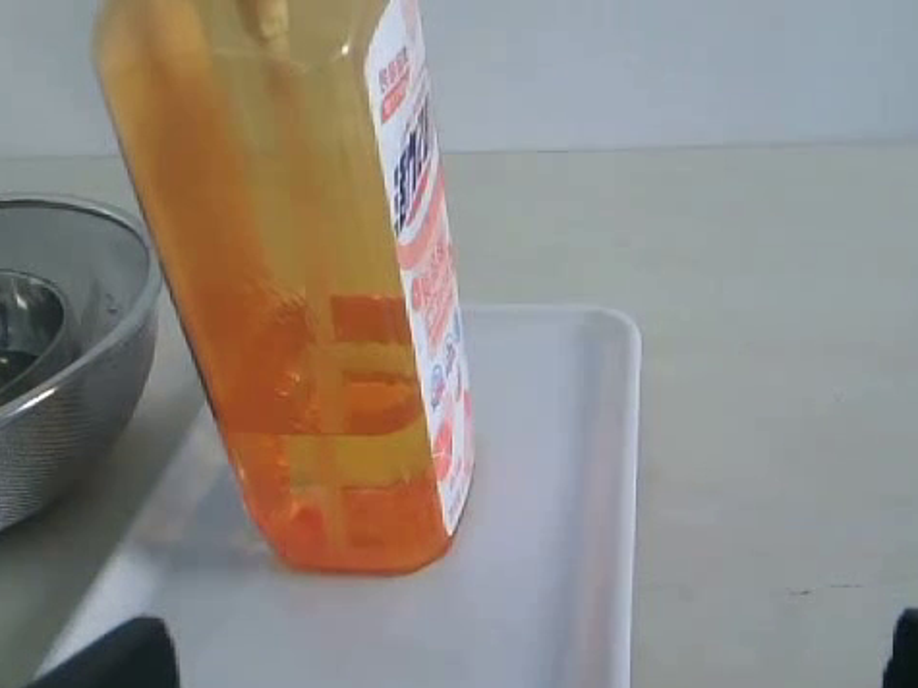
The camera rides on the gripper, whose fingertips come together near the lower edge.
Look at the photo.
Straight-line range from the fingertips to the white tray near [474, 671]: 0.211 m.
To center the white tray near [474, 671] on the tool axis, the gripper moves 0.018 m left and 0.121 m down.
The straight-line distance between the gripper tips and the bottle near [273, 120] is 0.187 m.
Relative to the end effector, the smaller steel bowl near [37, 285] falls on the left.
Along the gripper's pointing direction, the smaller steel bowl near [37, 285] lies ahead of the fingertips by 0.312 m.
